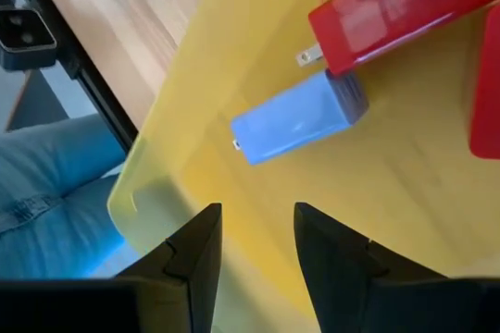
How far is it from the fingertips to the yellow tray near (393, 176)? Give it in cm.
10.0
